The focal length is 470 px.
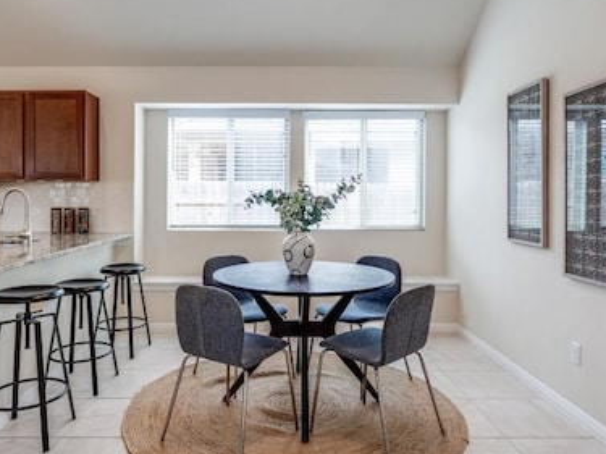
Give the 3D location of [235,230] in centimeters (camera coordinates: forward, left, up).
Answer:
(475, 69, -3)

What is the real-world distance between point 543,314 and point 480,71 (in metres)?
2.09

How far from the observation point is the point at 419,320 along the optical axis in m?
2.43

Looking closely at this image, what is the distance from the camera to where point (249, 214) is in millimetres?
4814

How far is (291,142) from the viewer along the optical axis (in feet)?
15.6

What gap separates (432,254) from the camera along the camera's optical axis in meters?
4.88

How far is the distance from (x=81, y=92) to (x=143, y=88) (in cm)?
55

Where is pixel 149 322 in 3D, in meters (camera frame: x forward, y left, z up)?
(4.47, 1.46, -0.91)

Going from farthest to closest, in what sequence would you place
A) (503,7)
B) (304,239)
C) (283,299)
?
(283,299) > (503,7) > (304,239)

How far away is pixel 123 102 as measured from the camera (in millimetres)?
4410

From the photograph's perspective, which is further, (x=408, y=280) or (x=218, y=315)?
(x=408, y=280)

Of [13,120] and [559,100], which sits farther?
[13,120]

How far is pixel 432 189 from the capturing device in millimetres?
4862

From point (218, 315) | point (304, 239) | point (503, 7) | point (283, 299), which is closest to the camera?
point (218, 315)

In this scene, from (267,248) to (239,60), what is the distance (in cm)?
183

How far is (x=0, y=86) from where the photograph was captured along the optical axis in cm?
434

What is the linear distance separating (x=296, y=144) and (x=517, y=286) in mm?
2452

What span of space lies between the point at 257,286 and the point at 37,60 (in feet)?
11.2

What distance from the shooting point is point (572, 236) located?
2.75m

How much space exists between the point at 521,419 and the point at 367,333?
1.03 metres

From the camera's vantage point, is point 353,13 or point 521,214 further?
point 353,13

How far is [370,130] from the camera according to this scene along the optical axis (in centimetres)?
485

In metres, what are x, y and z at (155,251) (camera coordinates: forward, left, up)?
(4.76, 1.50, -0.24)
